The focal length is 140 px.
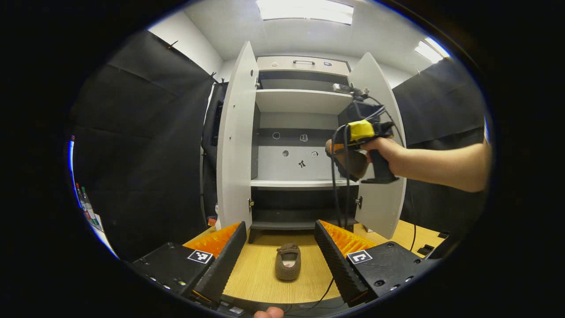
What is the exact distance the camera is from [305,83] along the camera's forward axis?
684mm

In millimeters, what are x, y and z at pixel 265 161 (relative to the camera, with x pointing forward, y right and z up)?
(816, -96, -6)

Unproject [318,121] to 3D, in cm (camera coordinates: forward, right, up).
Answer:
(80.3, 21.7, 27.2)

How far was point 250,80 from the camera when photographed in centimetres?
46.0

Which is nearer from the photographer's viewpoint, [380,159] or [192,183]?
[380,159]

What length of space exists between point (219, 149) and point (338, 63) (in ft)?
2.602

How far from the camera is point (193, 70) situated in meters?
0.776

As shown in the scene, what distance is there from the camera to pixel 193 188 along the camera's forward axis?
0.923 metres

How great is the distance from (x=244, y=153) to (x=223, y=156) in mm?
168

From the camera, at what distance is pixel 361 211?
0.467 metres

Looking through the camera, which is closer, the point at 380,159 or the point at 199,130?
the point at 380,159

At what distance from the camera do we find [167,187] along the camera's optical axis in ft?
2.206

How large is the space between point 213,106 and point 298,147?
3.050ft

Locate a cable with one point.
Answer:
(335, 194)

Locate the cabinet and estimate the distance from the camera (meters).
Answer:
(300, 101), 0.657 meters

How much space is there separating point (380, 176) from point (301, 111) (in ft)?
2.306

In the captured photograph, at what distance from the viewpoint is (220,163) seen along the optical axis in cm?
28.2

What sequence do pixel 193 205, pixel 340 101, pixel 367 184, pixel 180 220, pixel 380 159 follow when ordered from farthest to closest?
pixel 193 205
pixel 180 220
pixel 340 101
pixel 367 184
pixel 380 159

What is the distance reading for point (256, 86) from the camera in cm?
57.5
